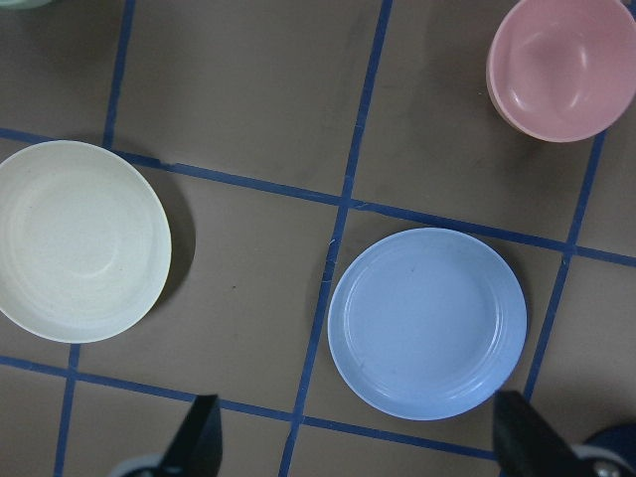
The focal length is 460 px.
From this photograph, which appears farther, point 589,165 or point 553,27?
point 589,165

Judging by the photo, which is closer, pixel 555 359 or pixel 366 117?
pixel 366 117

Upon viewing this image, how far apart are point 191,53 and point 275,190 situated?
0.519 feet

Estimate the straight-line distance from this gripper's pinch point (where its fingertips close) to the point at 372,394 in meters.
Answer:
0.348

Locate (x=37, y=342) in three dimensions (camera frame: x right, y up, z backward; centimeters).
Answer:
(-30.8, -11.5, -49.1)

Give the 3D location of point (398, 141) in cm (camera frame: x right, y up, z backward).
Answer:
(7.6, 9.5, -46.6)

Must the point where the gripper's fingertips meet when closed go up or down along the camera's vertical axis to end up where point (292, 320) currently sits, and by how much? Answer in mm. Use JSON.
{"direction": "down", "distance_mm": 31}

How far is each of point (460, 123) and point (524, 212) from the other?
113 mm

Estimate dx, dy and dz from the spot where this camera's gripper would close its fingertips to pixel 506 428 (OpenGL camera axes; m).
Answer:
(0.044, 0.002, 0.022)

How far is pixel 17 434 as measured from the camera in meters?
0.506

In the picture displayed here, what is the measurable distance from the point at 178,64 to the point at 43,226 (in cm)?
21.5

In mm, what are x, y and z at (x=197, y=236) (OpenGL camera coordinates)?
(-132, -1, -477)

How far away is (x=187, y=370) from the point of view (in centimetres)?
49.6

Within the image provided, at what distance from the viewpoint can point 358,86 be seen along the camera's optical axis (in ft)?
1.507

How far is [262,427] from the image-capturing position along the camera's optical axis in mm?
506

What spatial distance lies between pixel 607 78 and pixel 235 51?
0.356 meters

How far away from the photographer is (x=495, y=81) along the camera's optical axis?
42.6 centimetres

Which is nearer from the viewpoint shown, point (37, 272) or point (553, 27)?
point (553, 27)

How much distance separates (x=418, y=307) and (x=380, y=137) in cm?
18.2

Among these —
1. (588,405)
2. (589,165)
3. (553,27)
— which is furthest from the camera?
(588,405)

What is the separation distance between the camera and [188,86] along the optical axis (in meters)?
0.459

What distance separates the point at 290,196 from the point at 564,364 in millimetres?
347

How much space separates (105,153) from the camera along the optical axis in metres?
0.438

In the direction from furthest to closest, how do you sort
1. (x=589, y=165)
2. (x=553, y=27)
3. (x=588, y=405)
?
(x=588, y=405) → (x=589, y=165) → (x=553, y=27)

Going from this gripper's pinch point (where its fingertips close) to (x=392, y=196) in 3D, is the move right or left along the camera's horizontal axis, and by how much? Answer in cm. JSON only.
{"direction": "right", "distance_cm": 5.9}

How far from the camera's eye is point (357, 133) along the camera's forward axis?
465 mm

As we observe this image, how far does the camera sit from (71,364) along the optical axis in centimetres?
49.4
